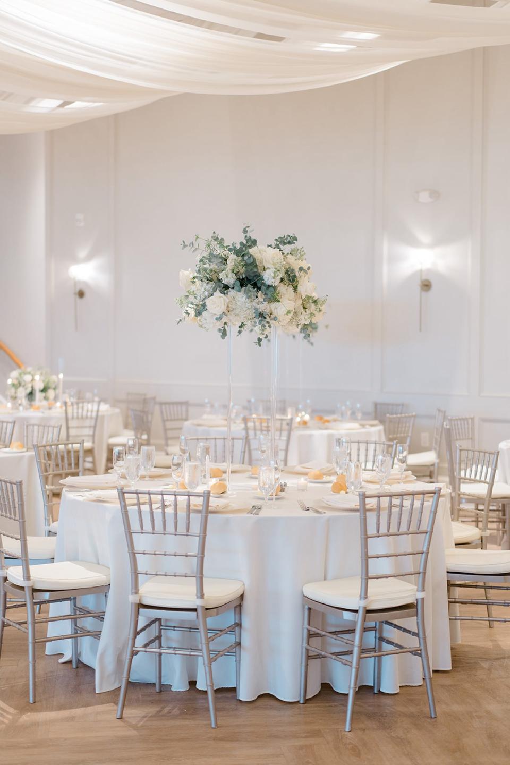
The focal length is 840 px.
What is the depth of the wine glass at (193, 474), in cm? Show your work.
Edges: (192, 461), (191, 491)
Actual size ≈ 14.2 cm
Size in the image = √((192 − 191)² + (491 − 461)²) = 30 px
Depth = focal length × actual size ÷ size in the image = 840 × 14.2 ÷ 30 = 397.6 cm
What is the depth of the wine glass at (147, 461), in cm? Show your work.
Edges: (147, 445), (147, 477)
Actual size ≈ 16.5 cm
Size in the image = 477 − 445 = 32 px
Depth = focal length × actual size ÷ size in the image = 840 × 16.5 ÷ 32 = 433.1 cm
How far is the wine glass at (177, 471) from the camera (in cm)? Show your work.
Edges: (177, 454), (177, 488)
Actual size ≈ 17.3 cm
Size in the image = 488 − 454 = 34 px
Depth = focal length × actual size ÷ size in the image = 840 × 17.3 ÷ 34 = 427.4 cm
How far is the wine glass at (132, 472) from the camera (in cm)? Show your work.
Edges: (132, 453), (132, 487)
Actual size ≈ 16.5 cm
Size in the image = 487 − 453 = 34 px
Depth = focal length × actual size ÷ size in the image = 840 × 16.5 ÷ 34 = 407.6 cm
